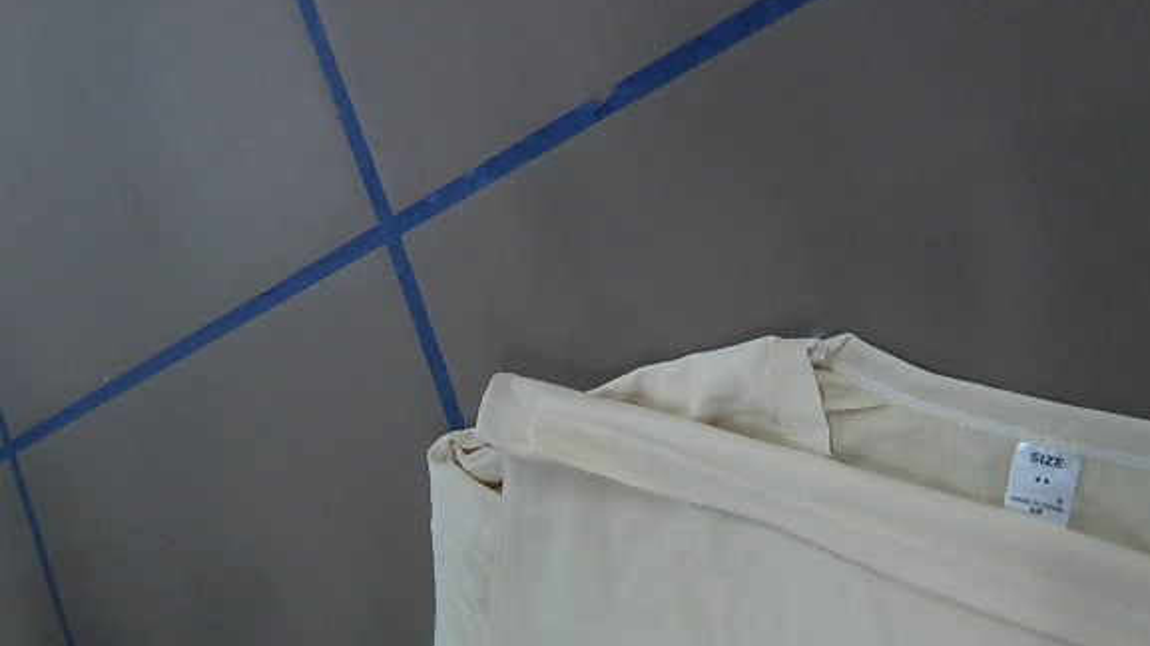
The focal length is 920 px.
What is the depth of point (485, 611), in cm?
42.3
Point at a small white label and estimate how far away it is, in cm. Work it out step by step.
Pixel: (1043, 473)
Edges: (1035, 518), (1050, 447)
Size in pixels = √((1050 - 1035)² + (518 - 447)²) = 73 px
Actual size ≈ 2.4 cm
Distance = focal length · actual size / size in pixels = 920 · 2.4 / 73 = 30.2 cm
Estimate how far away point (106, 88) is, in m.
0.53
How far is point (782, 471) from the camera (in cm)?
33.9
